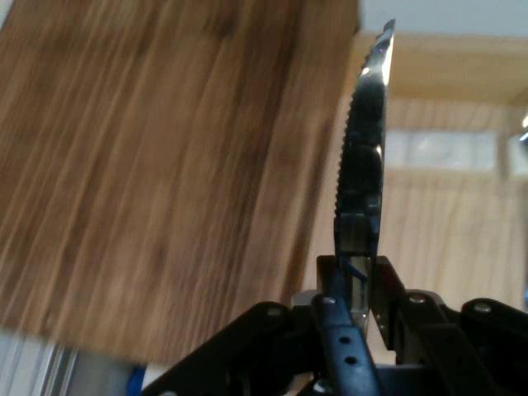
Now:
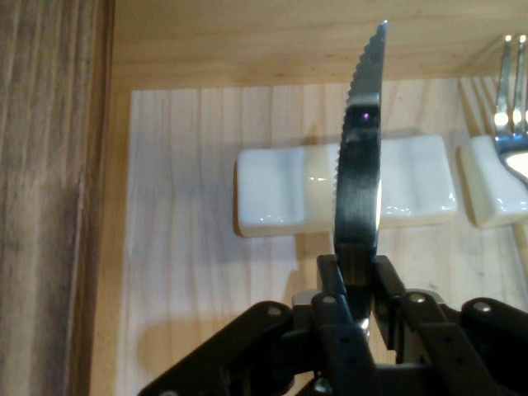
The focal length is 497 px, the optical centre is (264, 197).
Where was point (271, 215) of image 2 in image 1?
[394, 162]
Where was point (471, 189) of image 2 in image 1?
[504, 163]
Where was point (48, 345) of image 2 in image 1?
[311, 171]
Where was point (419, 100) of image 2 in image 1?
[485, 116]
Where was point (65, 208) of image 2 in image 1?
[322, 128]
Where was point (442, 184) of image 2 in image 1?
[488, 159]
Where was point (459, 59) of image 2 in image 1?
[507, 97]
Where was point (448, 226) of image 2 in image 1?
[489, 181]
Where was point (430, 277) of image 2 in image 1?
[474, 205]
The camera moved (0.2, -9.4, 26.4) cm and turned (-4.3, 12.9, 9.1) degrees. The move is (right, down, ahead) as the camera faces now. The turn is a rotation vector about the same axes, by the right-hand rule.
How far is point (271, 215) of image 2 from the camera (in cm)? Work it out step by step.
Match in image 1: (394, 162)
Lens distortion: small
Corrected for the turn = (394, 162) rotated by (4.3, -12.9, -9.1) degrees = (270, 115)
Disparity in y = 115 − 215 = -100 px
Pixels from centre = 115 − 197 = -82 px
Depth = (focal length × move down − pixels from centre × move ahead) / disparity = (497 × (-9.4) − (-82) × 26.4) / (-100) = (-4671.8 − (-2164.8)) / (-100) = -2507 / (-100) = 25.1 cm
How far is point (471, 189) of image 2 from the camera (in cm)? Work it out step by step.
Match in image 1: (504, 163)
Lens distortion: small
Corrected for the turn = (504, 163) rotated by (4.3, -12.9, -9.1) degrees = (369, 103)
Disparity in x = 369 − 471 = -102 px
Pixels from centre = 369 − 264 = 105 px
Depth = (focal length × move right − pixels from centre × move ahead) / disparity = (497 × 0.2 − 105 × 26.4) / (-102) = (99.4 − 2772) / (-102) = -2672.6 / (-102) = 26.2 cm
